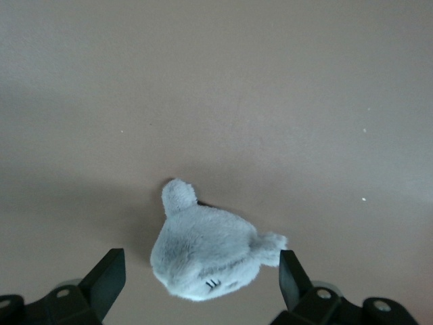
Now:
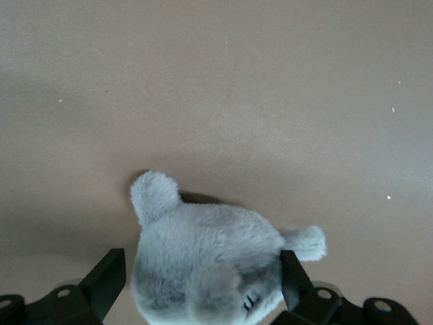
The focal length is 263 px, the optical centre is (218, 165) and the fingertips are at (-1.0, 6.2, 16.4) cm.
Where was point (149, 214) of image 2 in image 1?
[169, 210]
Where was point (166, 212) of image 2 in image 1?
[179, 210]
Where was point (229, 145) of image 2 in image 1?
[234, 159]
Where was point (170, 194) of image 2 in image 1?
[184, 198]
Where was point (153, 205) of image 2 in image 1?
[172, 204]
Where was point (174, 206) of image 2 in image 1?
[185, 207]
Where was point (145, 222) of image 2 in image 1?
[168, 214]
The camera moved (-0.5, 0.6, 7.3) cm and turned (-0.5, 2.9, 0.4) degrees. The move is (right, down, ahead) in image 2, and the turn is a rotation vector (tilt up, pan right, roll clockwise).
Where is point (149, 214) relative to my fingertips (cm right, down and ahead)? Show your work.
In image 1: (169, 210)
Lens distortion: small
Without the rotation = (169, 210) rotated by (0.5, -2.9, -0.4) degrees = (155, 209)
Parallax in x = 155 − 149 = 6 px, too small to triangulate
Depth by eye ≈ 15.8 cm
Right of the camera = (x − centre x) × depth / focal length = (149 − 218) × 15.8 / 263 = -4.1 cm
Down from the camera = (y − centre y) × depth / focal length = (214 − 165) × 15.8 / 263 = 2.9 cm
From the fingertips = (right, down, depth) − fingertips = (-4.1, 2.9, 15.8) − (-1.0, 6.2, 16.4) = (-3.1, -3.3, -0.6) cm
Between the fingers? no
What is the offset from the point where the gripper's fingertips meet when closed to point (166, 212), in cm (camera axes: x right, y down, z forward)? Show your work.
In image 1: (179, 210)
Lens distortion: small
Without the rotation = (179, 210) rotated by (0.5, -2.9, -0.4) degrees = (166, 208)
Parallax in y = 208 − 212 = -4 px, too small to triangulate
Depth by eye ≈ 15.8 cm
Right of the camera = (x − centre x) × depth / focal length = (166 − 218) × 15.8 / 263 = -3.1 cm
Down from the camera = (y − centre y) × depth / focal length = (212 − 165) × 15.8 / 263 = 2.8 cm
From the fingertips = (right, down, depth) − fingertips = (-3.1, 2.8, 15.8) − (-1.0, 6.2, 16.4) = (-2.1, -3.4, -0.6) cm
Between the fingers? no
